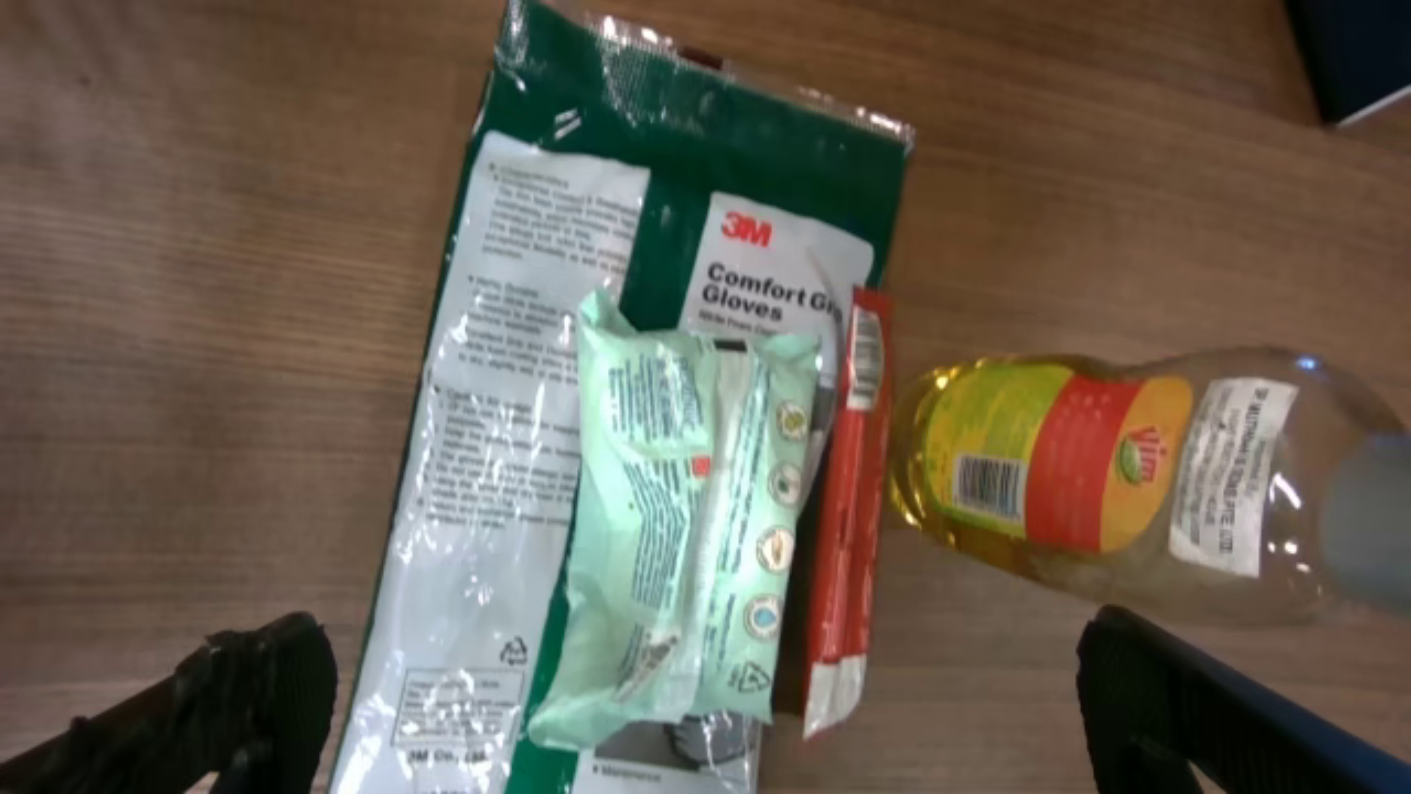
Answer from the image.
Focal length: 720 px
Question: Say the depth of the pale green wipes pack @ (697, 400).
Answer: 194mm

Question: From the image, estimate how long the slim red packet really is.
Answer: 143mm

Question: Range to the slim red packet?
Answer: 230mm

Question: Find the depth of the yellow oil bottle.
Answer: 146mm

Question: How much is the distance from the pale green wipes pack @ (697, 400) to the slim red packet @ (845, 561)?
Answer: 78mm

